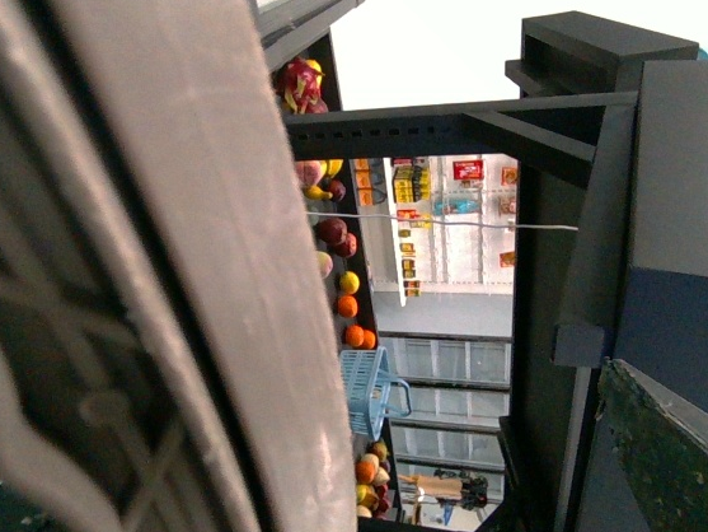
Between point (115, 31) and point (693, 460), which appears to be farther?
point (693, 460)

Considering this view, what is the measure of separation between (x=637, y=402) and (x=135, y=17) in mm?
92

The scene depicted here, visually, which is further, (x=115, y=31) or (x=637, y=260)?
(x=637, y=260)

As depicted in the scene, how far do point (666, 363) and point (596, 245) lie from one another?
99 mm

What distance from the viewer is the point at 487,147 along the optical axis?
0.648 metres

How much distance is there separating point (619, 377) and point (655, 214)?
9.14 inches

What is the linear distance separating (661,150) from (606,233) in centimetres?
6.9

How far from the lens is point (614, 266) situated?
0.317 m

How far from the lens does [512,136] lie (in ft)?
1.821

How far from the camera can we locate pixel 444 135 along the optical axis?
25.57 inches

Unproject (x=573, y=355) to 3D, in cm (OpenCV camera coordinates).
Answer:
(12.5, 5.1, 28.8)

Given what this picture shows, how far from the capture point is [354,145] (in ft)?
2.260

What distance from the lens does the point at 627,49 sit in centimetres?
66.7

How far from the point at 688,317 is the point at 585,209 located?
150 mm

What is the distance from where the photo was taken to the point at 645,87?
0.461m

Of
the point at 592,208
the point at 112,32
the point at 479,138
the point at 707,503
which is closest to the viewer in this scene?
the point at 112,32

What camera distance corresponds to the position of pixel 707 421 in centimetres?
7.6

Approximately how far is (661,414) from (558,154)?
1.491 ft

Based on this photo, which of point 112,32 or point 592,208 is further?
point 592,208

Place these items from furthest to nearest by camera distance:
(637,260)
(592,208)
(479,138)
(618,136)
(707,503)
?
(479,138) > (618,136) > (592,208) > (637,260) > (707,503)

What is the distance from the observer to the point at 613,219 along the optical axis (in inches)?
14.29

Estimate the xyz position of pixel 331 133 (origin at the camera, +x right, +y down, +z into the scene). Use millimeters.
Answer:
(-31, -179, 681)

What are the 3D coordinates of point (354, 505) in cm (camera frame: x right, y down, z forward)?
(0.0, 4.2, 8.8)
